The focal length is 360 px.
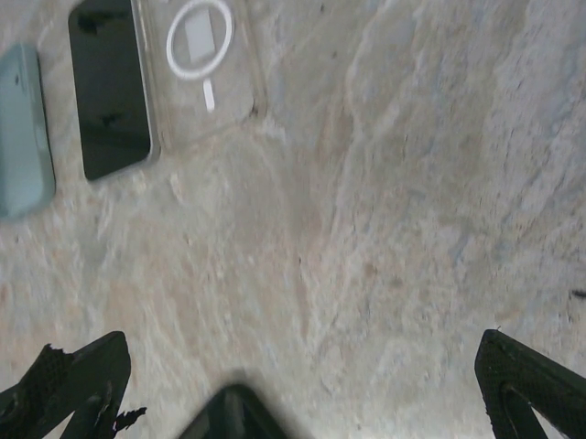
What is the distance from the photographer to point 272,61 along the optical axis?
208 mm

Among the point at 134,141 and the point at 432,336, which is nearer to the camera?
the point at 432,336

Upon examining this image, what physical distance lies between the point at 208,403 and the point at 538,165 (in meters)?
0.205

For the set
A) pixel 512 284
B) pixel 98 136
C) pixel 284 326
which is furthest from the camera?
pixel 98 136

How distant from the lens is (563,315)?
0.141 m

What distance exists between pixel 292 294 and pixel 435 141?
10.5cm

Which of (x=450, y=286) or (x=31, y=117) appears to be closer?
(x=450, y=286)

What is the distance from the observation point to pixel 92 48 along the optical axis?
26.8 cm

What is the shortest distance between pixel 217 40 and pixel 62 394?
0.217 meters

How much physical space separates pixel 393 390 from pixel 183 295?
133mm

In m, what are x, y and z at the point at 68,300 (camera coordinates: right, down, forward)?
(-0.175, 0.062, 0.272)

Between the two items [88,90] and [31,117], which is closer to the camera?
[88,90]

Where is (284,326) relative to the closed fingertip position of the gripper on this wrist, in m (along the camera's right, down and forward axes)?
(-0.009, 0.023, 0.098)

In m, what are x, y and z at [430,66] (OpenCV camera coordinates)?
(0.064, -0.074, 0.170)

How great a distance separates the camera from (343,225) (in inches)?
7.20

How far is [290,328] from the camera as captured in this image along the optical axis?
0.628 ft

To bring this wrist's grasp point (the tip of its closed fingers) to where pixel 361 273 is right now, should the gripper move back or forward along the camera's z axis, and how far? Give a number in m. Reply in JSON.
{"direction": "forward", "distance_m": 0.082}

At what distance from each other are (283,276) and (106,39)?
0.221 meters

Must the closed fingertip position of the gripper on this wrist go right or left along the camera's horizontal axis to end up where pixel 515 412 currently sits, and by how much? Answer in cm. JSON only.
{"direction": "right", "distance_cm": 4.8}

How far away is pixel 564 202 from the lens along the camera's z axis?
0.144 meters

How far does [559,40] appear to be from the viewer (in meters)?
0.149

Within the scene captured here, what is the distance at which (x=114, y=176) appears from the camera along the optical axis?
25.5cm

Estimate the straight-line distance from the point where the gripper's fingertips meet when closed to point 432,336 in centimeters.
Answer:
9.1

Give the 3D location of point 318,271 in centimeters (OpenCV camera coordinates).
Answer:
(1.1, 2.7, 18.7)

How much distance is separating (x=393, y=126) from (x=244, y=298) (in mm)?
123

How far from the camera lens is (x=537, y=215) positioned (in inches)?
5.81

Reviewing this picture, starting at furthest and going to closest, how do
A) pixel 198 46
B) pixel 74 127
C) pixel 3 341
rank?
1. pixel 3 341
2. pixel 74 127
3. pixel 198 46
